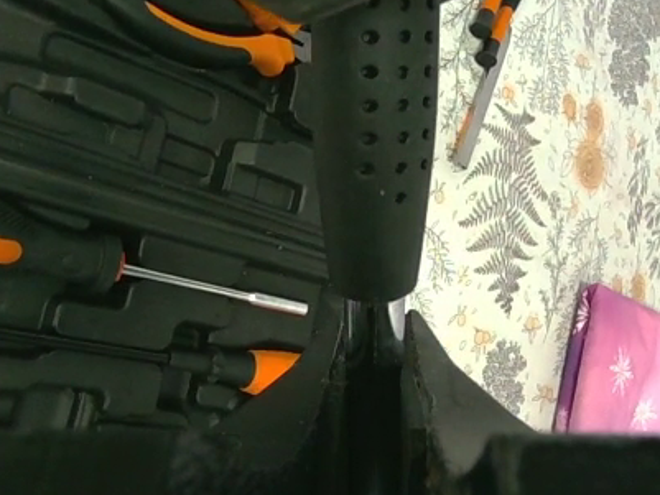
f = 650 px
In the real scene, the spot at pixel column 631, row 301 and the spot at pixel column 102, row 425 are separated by 45.4 centimeters, point to point.
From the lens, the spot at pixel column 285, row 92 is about 33.3 centimeters away.
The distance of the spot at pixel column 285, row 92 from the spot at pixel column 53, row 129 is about 11.5 centimeters.
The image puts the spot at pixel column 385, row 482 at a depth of 10.3 centimeters.
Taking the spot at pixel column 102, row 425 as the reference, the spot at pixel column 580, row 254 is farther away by 25.2 centimeters.
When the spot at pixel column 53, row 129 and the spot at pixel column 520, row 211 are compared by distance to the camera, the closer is the spot at pixel column 53, row 129.
